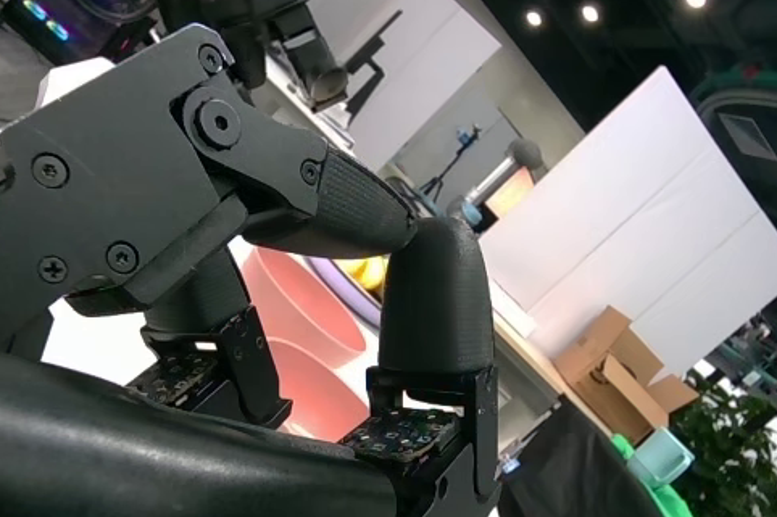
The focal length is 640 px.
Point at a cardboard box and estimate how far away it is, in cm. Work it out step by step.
Location: (610, 369)
Edge pixels: (584, 335), (666, 426)
Span in the image = √((666 − 584)² + (426 − 335)²) = 122 px
Physical span ≈ 39.5 cm
Distance from the camera = focal length × physical span ÷ span in the image = 640 × 39.5 ÷ 122 = 207.2 cm
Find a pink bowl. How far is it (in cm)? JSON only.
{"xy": [299, 366], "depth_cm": 37.7}
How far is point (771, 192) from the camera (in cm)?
429.2
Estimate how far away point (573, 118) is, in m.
4.698
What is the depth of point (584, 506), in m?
1.005
